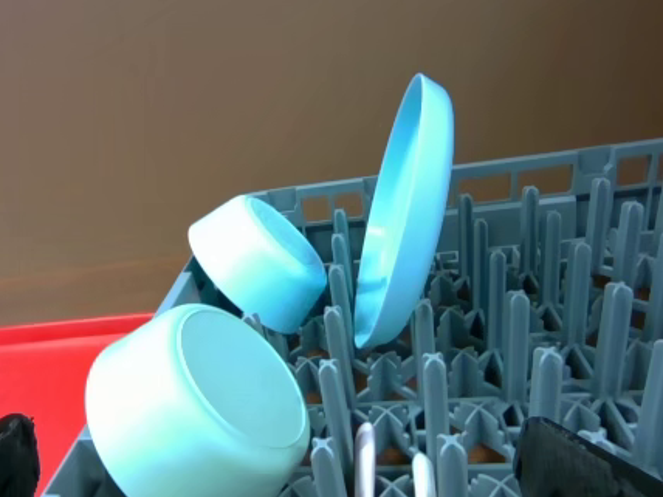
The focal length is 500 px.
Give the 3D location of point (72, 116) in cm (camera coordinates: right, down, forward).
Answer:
(-30.9, -15.7, 56.9)

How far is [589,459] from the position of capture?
0.079 meters

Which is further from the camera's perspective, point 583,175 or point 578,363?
point 583,175

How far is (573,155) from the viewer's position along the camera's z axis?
1.560 ft

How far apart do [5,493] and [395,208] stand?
358 millimetres

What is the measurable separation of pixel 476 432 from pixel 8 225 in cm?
62.2

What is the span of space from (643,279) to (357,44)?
0.352m

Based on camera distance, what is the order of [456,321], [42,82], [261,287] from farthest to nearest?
1. [42,82]
2. [456,321]
3. [261,287]

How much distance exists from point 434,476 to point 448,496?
0.066m

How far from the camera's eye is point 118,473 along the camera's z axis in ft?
0.677

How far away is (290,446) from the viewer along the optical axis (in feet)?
0.780

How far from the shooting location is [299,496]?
26.5 centimetres

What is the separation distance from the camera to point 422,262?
0.278m

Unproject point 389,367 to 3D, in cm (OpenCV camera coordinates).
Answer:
(4.0, 8.4, 35.9)

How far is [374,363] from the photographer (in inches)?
14.65

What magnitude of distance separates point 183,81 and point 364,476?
0.463 meters

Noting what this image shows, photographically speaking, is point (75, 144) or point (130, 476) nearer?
point (130, 476)

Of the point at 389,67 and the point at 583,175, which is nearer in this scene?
the point at 583,175

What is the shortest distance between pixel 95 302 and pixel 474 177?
1.401ft

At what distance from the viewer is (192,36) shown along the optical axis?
0.538 metres

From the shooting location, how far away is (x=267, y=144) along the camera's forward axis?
59.1cm

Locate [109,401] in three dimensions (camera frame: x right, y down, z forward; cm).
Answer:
(-10.1, 7.0, 21.7)

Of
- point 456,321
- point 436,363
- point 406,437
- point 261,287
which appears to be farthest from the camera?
point 456,321
